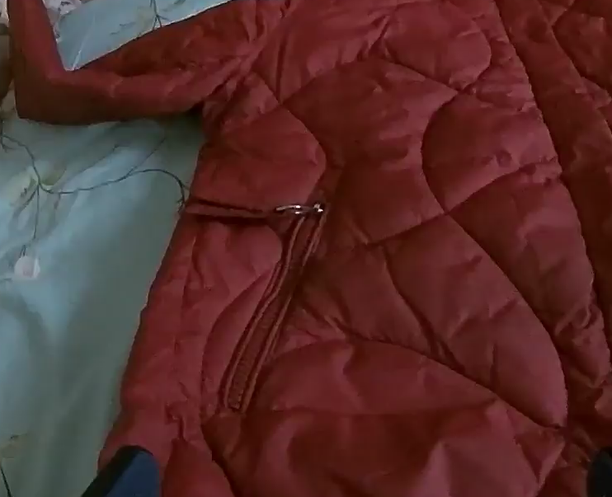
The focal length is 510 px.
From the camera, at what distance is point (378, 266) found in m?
0.264

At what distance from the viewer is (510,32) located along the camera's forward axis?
0.383 m

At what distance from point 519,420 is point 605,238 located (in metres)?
0.118

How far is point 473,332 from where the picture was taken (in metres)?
0.232

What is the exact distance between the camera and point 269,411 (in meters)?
0.219

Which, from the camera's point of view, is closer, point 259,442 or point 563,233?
point 259,442

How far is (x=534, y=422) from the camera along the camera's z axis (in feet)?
0.669

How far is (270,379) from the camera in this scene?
233mm

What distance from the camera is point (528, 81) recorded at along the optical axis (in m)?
0.339

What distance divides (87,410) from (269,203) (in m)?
0.170

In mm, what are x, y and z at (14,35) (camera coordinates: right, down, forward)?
(-300, -221, 423)

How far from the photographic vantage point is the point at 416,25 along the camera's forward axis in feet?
1.220

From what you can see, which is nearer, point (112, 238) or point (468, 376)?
point (468, 376)

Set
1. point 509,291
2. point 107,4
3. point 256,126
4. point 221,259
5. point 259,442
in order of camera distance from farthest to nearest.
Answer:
point 107,4 > point 256,126 > point 221,259 > point 509,291 > point 259,442

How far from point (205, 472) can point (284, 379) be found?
0.190 feet

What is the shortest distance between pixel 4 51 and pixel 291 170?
47.5cm

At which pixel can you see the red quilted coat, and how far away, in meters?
[479,226], 0.266 meters

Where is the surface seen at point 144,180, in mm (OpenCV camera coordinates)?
(-132, -57, 399)
